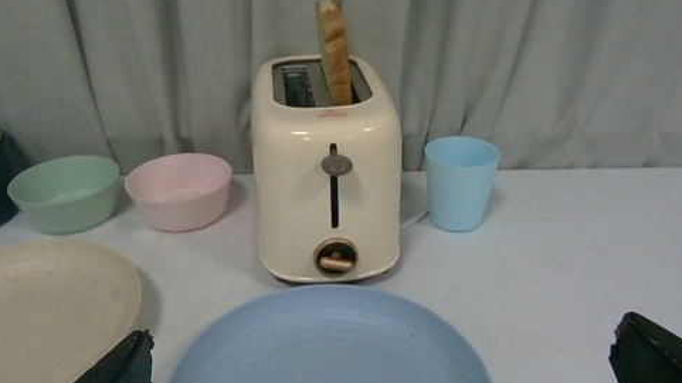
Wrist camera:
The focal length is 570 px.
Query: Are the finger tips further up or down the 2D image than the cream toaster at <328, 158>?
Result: Down.
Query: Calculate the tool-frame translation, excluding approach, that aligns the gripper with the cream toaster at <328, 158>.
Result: Right 0.2cm; down 11.9cm.
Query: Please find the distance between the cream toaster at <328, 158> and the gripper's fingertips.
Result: Roughly 34.7cm.
